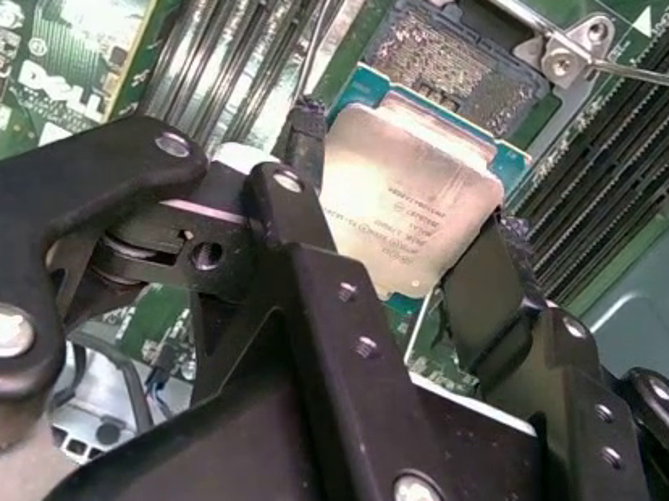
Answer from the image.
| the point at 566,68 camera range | 18 cm. |
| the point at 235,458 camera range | 6 cm. |
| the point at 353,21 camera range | 18 cm. |
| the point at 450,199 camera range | 14 cm. |
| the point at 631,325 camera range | 21 cm. |
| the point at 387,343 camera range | 8 cm. |
